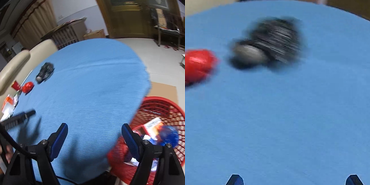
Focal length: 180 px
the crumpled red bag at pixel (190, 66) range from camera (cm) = 23
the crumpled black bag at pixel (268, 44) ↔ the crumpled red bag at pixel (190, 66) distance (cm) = 12
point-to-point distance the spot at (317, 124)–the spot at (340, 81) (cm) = 9
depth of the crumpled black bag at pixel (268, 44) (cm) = 26
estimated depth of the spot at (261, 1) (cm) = 60
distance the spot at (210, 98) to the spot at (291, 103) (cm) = 11
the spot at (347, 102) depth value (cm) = 22
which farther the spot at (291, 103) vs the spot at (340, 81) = spot at (340, 81)
